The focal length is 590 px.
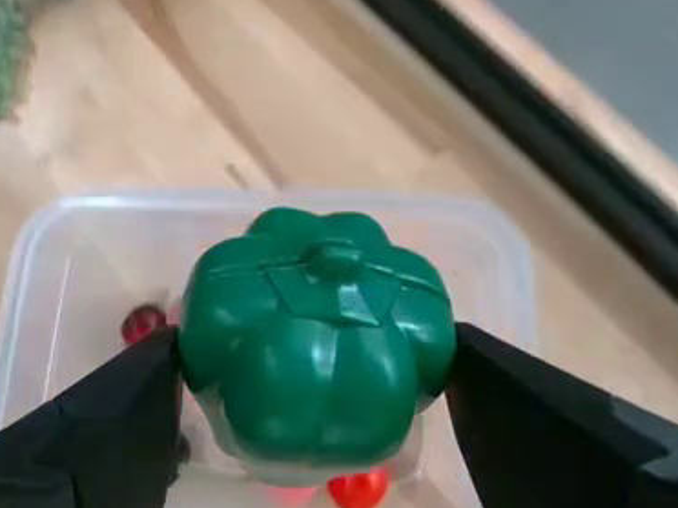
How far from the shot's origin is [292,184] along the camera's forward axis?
28.9cm

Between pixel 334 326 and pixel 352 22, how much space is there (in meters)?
0.255

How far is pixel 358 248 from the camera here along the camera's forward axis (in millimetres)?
99

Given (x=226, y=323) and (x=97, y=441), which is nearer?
(x=97, y=441)

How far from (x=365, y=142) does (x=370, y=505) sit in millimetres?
163

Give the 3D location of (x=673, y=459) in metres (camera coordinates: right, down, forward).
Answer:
(0.033, 0.021, 0.064)

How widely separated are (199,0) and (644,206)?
24.3cm

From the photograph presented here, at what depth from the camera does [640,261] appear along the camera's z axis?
27.1 cm

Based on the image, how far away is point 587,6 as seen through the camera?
0.306 m

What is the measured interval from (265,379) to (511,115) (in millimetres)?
229

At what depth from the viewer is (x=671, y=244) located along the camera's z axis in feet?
0.866

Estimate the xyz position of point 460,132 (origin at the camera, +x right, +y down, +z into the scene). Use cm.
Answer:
(5.6, -5.8, 29.2)

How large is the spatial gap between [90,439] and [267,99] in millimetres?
259

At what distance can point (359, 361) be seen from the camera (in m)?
0.089

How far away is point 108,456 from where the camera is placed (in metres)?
0.065

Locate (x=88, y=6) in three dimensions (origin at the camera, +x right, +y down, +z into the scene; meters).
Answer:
(-0.144, -0.142, 0.322)

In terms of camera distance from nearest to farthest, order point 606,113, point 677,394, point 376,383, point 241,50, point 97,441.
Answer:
point 97,441 → point 376,383 → point 677,394 → point 606,113 → point 241,50

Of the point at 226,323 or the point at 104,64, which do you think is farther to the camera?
the point at 104,64

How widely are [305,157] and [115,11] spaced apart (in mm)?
144

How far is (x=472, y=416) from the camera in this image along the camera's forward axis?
0.315ft

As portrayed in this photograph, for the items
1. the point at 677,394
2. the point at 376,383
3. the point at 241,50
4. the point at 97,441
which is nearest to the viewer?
the point at 97,441

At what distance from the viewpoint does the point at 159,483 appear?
3.36 inches

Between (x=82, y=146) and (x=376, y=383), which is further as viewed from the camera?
(x=82, y=146)
